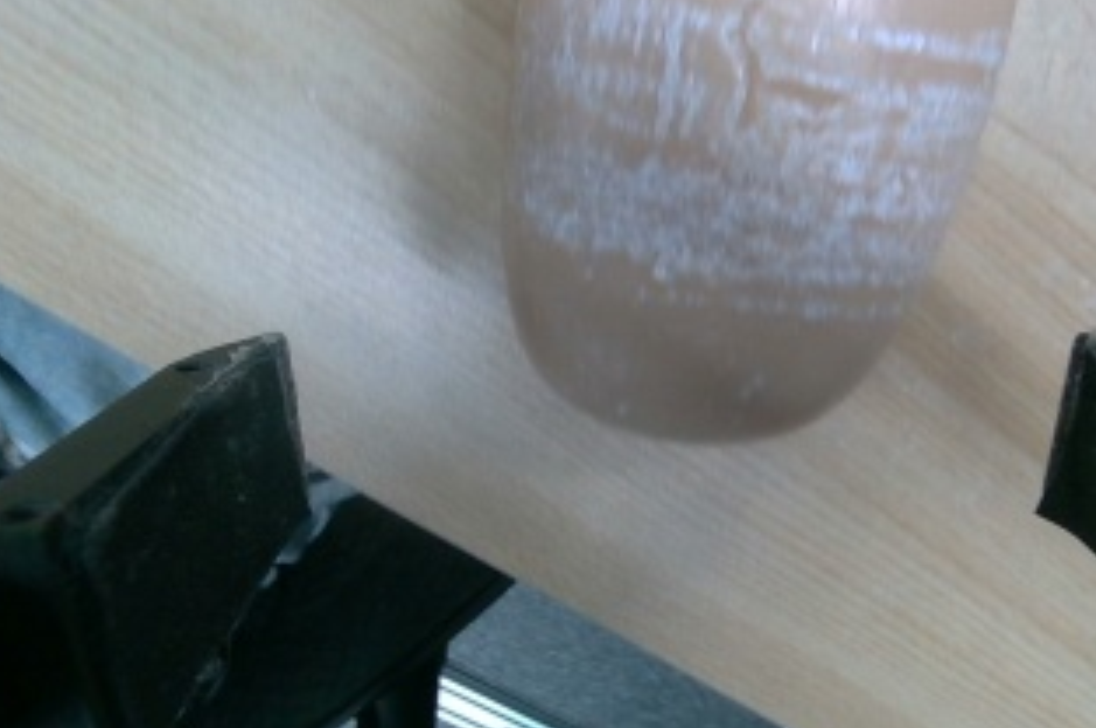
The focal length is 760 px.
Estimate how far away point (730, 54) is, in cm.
8.0
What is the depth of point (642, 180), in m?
0.087
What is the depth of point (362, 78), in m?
0.108
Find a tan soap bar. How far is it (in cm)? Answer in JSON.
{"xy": [751, 180], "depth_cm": 8.6}
